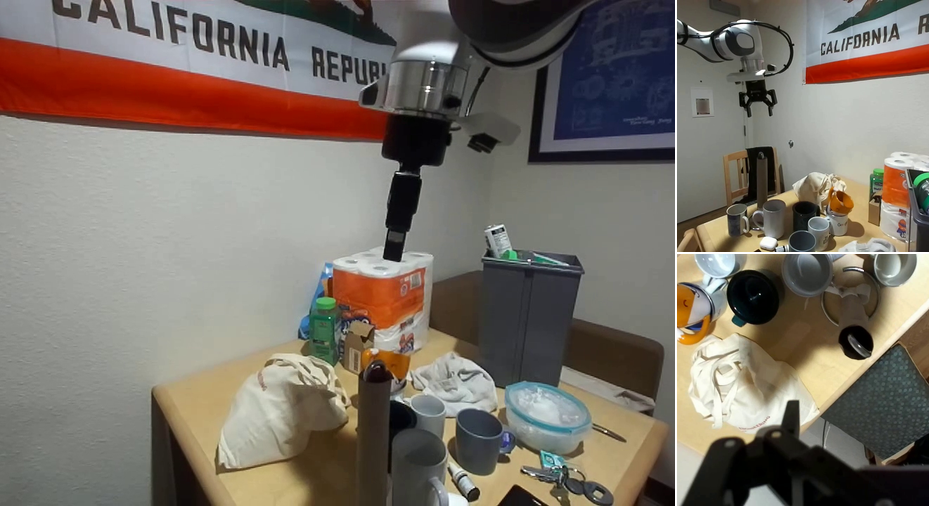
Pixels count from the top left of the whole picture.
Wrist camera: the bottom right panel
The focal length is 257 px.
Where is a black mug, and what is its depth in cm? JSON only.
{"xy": [752, 297], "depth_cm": 53.5}
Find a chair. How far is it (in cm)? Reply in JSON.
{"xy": [887, 405], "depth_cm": 103.4}
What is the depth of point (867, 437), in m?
1.137
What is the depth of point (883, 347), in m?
0.620
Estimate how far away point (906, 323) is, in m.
0.591
